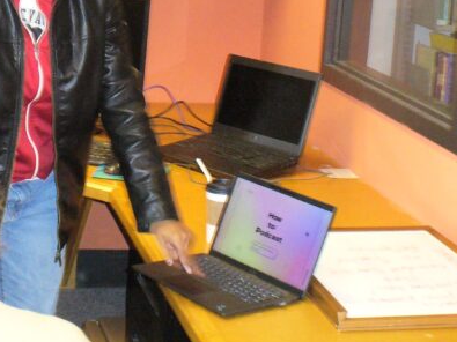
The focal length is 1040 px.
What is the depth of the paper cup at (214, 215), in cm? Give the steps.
Opposite edges: (226, 178), (206, 242)
Actual span ≈ 15.3 cm
Span in the image = √((226 - 206)² + (242 - 178)²) = 67 px
Depth = focal length · actual span / span in the image = 1040 · 15.3 / 67 = 237.5 cm
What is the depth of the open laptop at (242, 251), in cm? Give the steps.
Opposite edges: (134, 268), (334, 208)
Actual span ≈ 38.9 cm
Span in the image = √((334 - 134)² + (268 - 208)²) = 209 px
Depth = focal length · actual span / span in the image = 1040 · 38.9 / 209 = 193.6 cm
